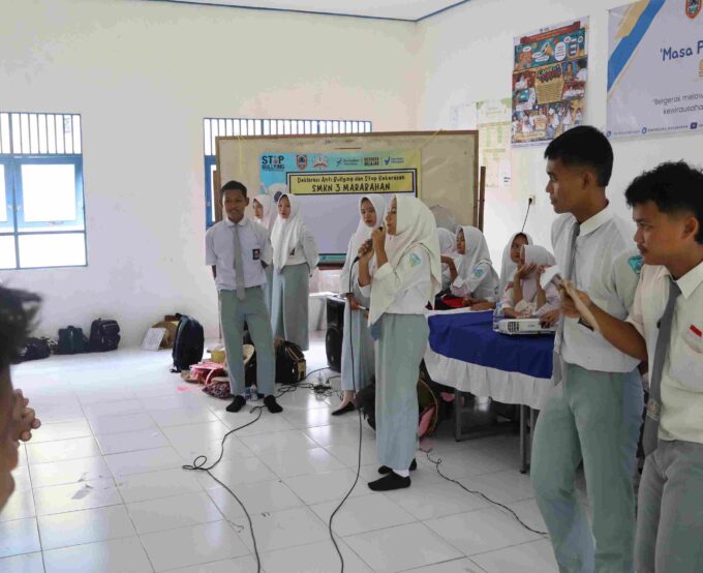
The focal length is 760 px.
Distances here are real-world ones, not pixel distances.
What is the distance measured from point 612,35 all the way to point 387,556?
15.2ft

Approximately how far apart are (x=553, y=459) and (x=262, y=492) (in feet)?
6.32

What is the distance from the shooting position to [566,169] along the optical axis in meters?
2.36

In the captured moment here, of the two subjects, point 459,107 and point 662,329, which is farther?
point 459,107

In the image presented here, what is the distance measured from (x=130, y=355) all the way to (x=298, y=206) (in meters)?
2.44

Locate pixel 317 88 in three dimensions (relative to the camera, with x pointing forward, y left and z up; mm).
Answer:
(8789, 386, 2276)

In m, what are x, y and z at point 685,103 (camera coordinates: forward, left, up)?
(5.48, -2.40, 1.31)

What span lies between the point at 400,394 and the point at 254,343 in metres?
1.91

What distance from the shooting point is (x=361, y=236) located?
5.45 m

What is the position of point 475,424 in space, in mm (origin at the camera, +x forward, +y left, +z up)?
(5074, -820, -916)

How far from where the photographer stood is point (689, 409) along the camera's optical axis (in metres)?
1.87

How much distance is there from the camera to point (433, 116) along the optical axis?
8875 mm

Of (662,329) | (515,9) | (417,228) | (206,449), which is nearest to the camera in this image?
(662,329)

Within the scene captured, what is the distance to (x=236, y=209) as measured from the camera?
17.6 ft

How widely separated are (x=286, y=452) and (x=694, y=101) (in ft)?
12.2

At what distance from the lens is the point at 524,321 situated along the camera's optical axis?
13.2 ft

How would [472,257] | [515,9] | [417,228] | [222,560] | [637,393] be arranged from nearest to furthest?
[637,393], [222,560], [417,228], [472,257], [515,9]

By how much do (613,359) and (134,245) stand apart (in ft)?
21.8

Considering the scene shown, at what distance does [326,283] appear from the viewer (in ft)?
30.0

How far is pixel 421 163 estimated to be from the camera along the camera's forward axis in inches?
257

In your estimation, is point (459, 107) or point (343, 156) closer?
point (343, 156)

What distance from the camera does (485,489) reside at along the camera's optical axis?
13.0 ft
